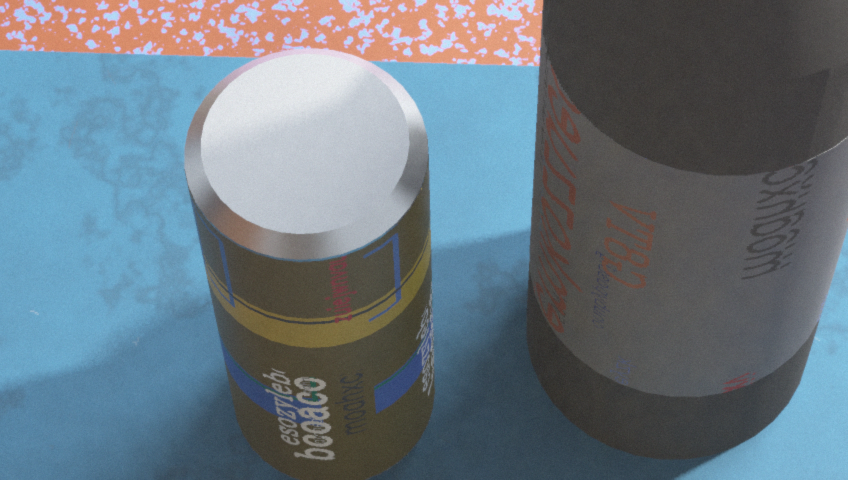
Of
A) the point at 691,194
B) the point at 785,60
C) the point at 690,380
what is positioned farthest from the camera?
the point at 690,380

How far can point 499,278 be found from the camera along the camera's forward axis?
2.109 ft

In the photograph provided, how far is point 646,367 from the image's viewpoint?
57.0 centimetres

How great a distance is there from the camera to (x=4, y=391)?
629 mm

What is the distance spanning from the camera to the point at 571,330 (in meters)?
0.578

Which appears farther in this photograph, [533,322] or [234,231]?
[533,322]

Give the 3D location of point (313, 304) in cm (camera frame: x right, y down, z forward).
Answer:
(-2.4, 1.4, 51.8)

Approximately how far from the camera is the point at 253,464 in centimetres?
61.8

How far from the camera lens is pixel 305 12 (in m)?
0.685

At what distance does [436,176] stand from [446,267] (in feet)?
0.094

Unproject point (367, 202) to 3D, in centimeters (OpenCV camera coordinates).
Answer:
(-1.2, -0.8, 50.1)

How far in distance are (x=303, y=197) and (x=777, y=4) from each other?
0.115 meters

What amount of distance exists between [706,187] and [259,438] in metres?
0.162

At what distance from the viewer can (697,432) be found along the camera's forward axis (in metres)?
0.602

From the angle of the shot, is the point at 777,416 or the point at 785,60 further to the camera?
the point at 777,416

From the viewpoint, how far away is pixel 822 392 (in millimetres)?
625

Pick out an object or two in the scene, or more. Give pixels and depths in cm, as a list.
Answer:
- can (318,259): 50.0 cm

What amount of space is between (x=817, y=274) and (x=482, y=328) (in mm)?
117
